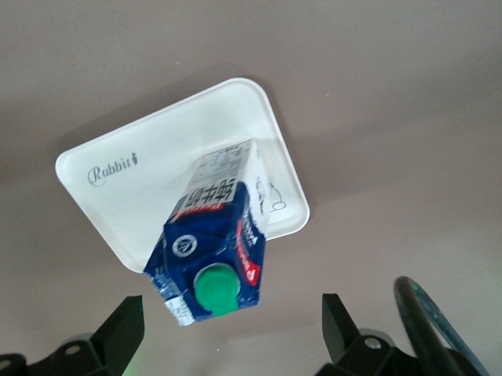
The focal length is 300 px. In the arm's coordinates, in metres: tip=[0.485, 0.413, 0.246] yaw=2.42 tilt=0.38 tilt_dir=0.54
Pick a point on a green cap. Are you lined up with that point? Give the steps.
Green cap: pixel (216, 283)
Spot straight below the gripper: (265, 149)
Error right in the image: about -0.020 m
Error up in the image: about -0.031 m
Image right, in the arm's axes = (cos(yaw), sin(yaw)) = (cos(2.42), sin(2.42)) = (-0.751, 0.661)
Image up, in the arm's axes = (-sin(yaw), cos(yaw)) = (-0.661, -0.751)
Move = error right * image right + error up * image up = -0.020 * (-0.751, 0.661) + (-0.031) * (-0.661, -0.751) = (0.036, 0.010) m
New position = tip + move = (0.485, 0.413) + (0.036, 0.010) = (0.521, 0.423) m
Length of the move = sqrt(0.036^2 + 0.010^2) = 0.037 m
Lined up (within 0.02 m)? 0.037 >= 0.02, so no
